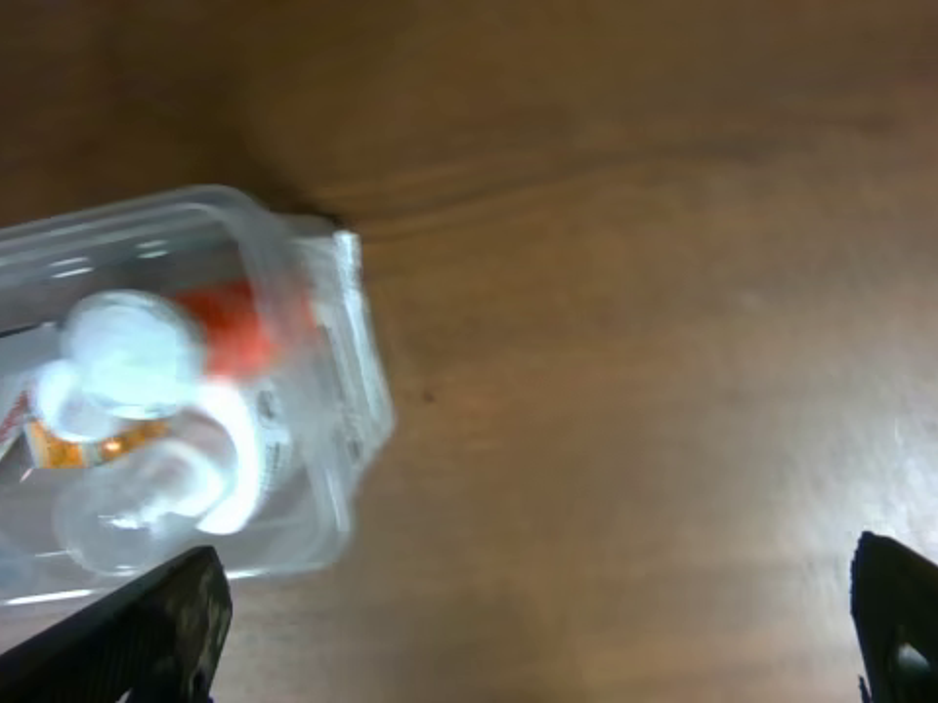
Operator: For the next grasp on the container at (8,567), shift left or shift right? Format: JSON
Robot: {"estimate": "left"}
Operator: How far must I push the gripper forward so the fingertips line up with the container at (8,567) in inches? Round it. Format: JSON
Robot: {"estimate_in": 8}
